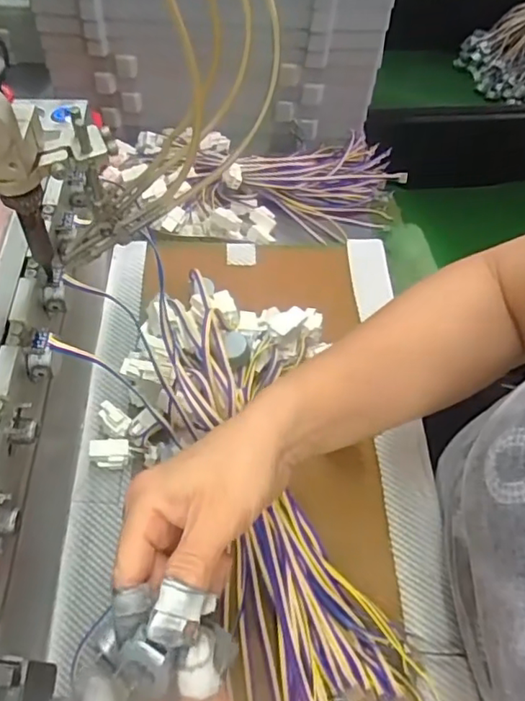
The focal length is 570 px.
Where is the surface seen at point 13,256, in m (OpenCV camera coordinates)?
(-0.147, -0.055, 0.318)

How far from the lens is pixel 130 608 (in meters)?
0.265

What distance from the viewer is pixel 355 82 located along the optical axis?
26.77 inches

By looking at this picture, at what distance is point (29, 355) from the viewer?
297mm

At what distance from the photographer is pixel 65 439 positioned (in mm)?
442

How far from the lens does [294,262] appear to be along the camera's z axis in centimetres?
56.8

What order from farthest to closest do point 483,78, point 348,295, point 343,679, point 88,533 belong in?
point 483,78, point 348,295, point 88,533, point 343,679

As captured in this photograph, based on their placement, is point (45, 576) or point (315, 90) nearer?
point (45, 576)

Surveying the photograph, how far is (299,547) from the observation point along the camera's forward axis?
38.8 cm

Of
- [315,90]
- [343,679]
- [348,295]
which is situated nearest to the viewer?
[343,679]

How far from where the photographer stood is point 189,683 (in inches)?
9.73

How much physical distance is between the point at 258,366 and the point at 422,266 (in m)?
0.601

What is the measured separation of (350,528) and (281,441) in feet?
0.542

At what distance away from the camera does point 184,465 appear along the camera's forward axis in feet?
0.932

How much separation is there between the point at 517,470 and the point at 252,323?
26.2 cm

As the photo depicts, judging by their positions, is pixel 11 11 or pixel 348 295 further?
pixel 11 11

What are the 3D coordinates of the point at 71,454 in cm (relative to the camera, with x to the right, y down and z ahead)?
(-15.0, 8.0, 44.3)

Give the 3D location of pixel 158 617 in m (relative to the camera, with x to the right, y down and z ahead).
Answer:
(-0.044, 0.108, 0.243)

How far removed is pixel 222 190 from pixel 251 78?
143mm

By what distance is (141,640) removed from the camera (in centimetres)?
24.3

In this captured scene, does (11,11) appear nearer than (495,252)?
No

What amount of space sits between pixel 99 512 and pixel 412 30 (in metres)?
1.252

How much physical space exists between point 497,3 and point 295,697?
140.9cm
